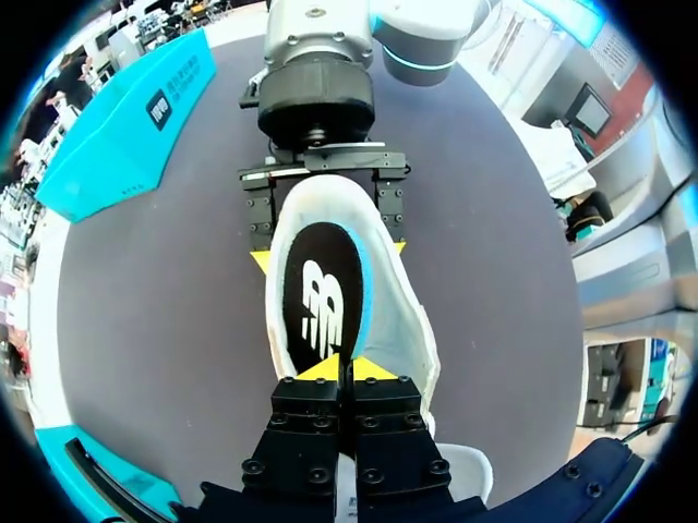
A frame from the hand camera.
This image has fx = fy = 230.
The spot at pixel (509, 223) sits 25.6 centimetres from the camera.
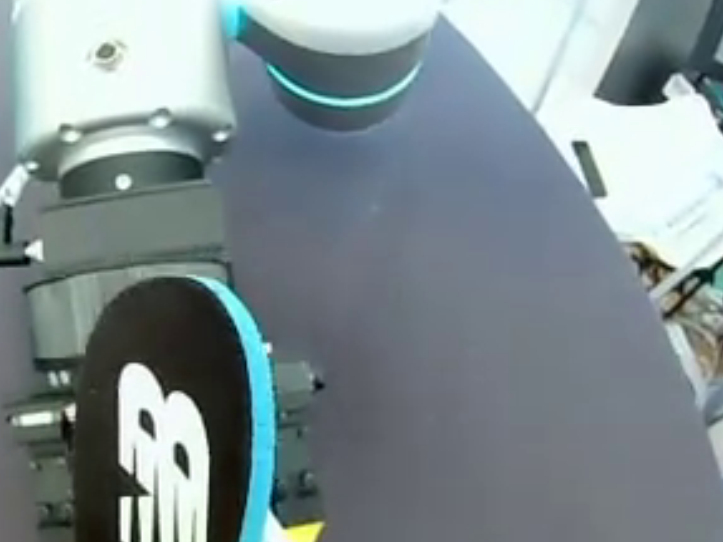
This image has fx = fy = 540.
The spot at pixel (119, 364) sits 12.6 centimetres from the camera.
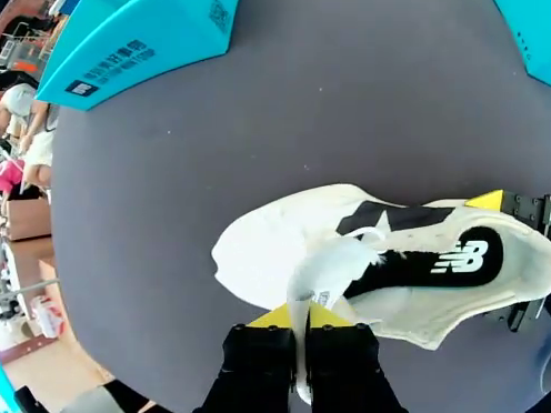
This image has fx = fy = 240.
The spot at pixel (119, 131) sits 30.5 centimetres from the camera.
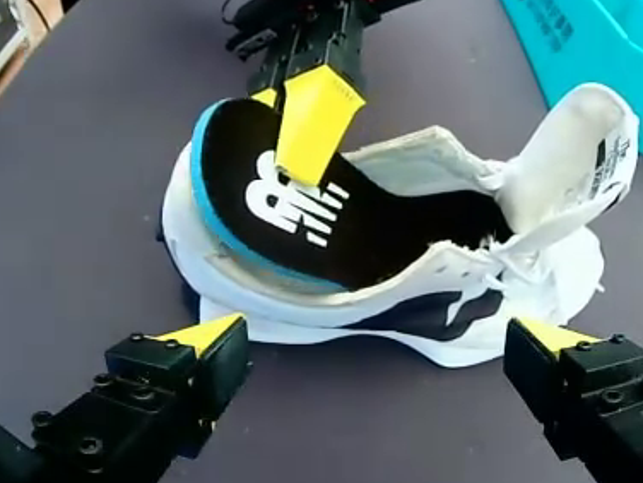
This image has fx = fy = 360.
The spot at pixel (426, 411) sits 20.8 centimetres from the camera.
